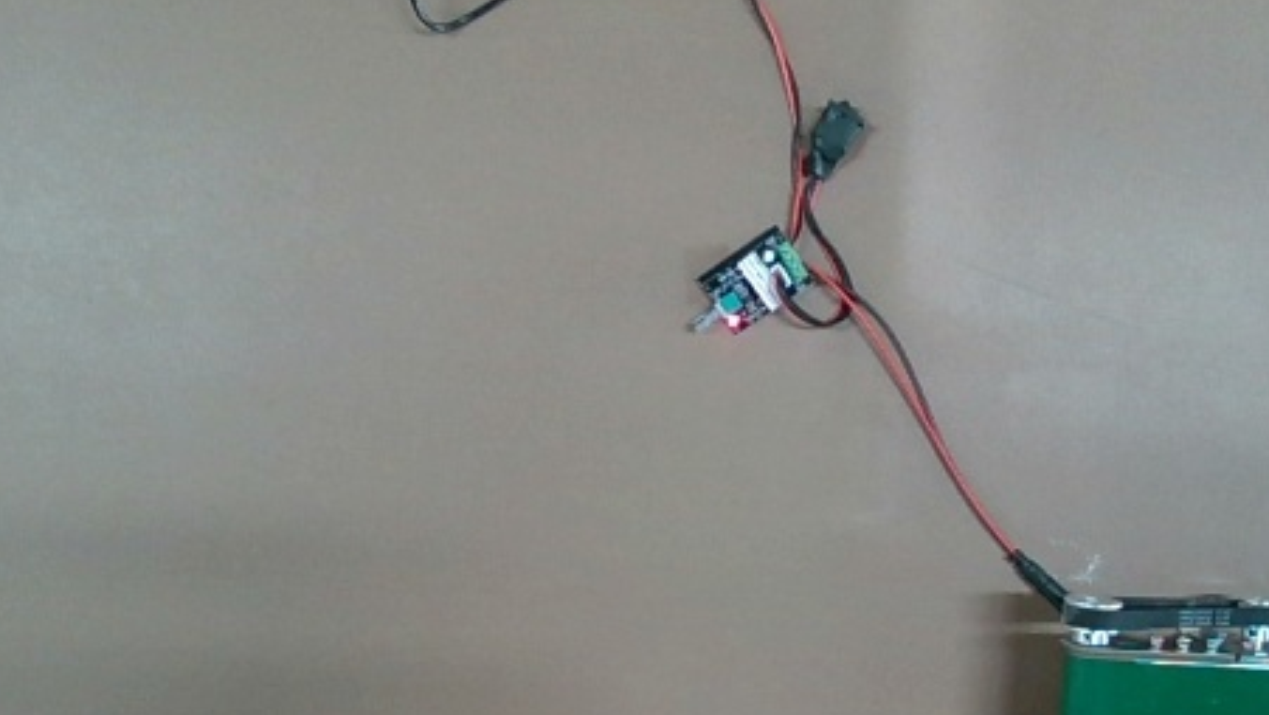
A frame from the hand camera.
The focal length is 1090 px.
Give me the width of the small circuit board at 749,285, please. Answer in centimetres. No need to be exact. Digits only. 4
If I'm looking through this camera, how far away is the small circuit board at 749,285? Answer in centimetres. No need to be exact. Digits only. 56
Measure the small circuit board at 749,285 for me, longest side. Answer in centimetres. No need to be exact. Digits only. 6
